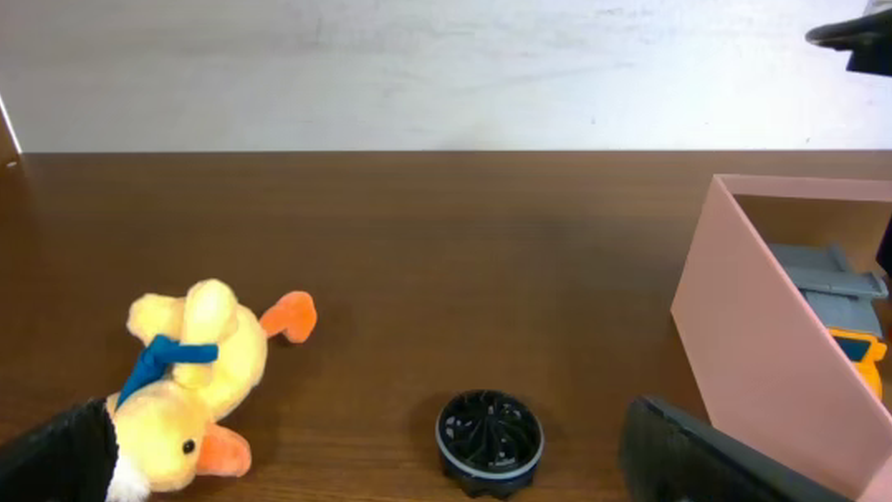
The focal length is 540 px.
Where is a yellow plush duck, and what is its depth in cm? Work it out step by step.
Position in the image: (201, 333)
Edges: (181, 487), (229, 289)
Apparent size = √((229 - 181)² + (487 - 289)²) = 204 px
Real size ≈ 9.8 cm
Depth = focal length · real size / apparent size = 540 · 9.8 / 204 = 25.9 cm
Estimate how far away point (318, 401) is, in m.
0.317
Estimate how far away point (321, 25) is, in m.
0.566
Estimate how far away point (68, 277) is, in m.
0.444
